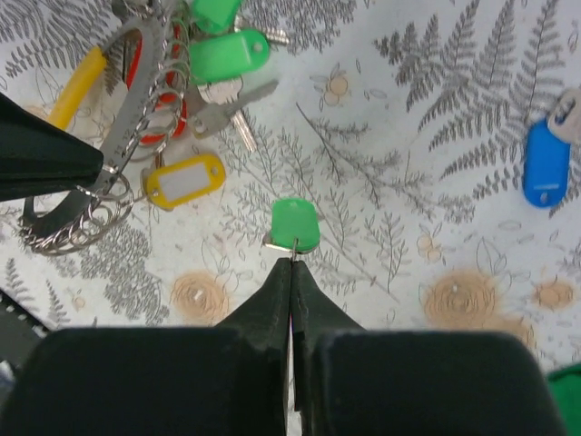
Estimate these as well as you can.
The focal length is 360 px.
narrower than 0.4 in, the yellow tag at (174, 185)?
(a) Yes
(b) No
b
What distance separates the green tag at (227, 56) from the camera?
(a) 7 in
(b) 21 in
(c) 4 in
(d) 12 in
a
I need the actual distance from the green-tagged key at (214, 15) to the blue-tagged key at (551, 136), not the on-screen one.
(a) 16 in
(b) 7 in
b
